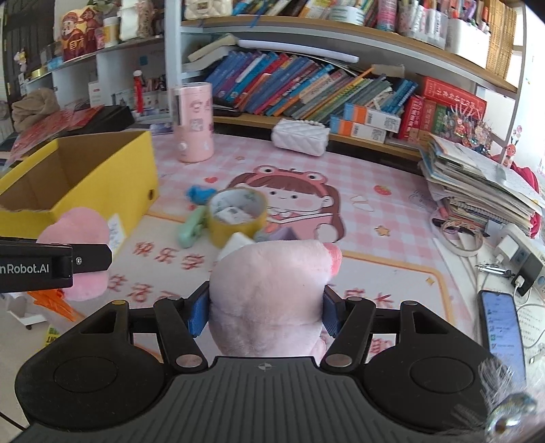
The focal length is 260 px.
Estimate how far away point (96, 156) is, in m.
0.382
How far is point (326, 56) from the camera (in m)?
0.528
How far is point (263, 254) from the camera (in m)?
0.116
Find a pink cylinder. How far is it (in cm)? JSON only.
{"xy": [190, 99], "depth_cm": 42.7}
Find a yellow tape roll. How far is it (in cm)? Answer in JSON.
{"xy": [252, 202], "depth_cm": 36.1}
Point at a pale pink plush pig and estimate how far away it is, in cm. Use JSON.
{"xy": [267, 286], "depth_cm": 10.8}
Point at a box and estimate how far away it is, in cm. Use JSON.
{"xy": [354, 112], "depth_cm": 55.0}
